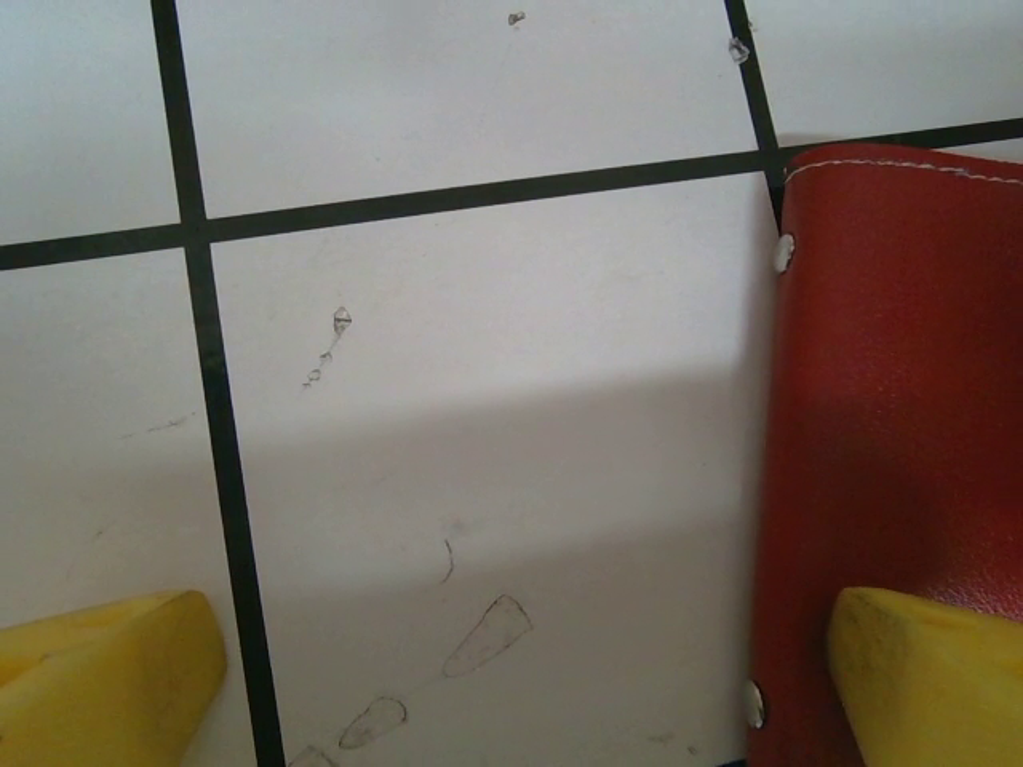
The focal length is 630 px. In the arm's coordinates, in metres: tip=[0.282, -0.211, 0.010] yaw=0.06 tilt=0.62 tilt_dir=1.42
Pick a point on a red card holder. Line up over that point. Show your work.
Red card holder: at (892, 462)
Spot straight below the gripper: (513, 610)
Error right in the picture ≈ 0.056 m
Error up in the picture ≈ 0.023 m
Picture right, in the arm's axes = (cos(yaw), sin(yaw)) = (cos(0.06), sin(0.06)) = (0.998, 0.060)
Picture up, in the arm's axes = (-sin(yaw), cos(yaw)) = (-0.060, 0.998)
Move = error right · picture right + error up · picture up = 0.056 · (0.998, 0.060) + 0.023 · (-0.060, 0.998) = (0.055, 0.026) m
Target = tip + move = (0.282, -0.211) + (0.055, 0.026) = (0.337, -0.185) m
Length of the move = √(0.055² + 0.026²) = 0.061 m
Lined up before the move (within 0.02 m)? 0.061 ≥ 0.02, so no
